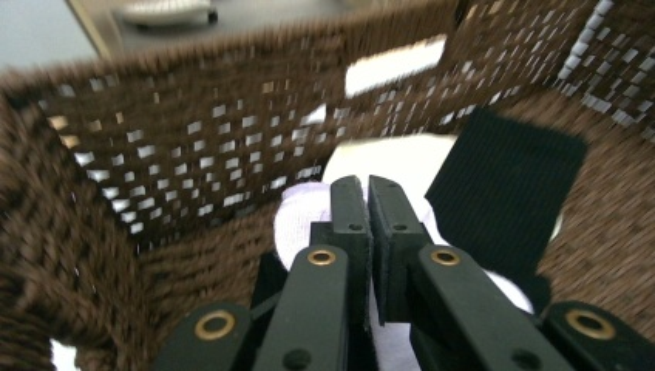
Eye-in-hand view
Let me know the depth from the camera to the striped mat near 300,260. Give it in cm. Not found.
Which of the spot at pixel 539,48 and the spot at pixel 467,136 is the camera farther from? The spot at pixel 539,48.
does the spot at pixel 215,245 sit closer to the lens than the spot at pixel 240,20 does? Yep.
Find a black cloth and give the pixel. 505,192
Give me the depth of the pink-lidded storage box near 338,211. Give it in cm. No pink-lidded storage box in view.
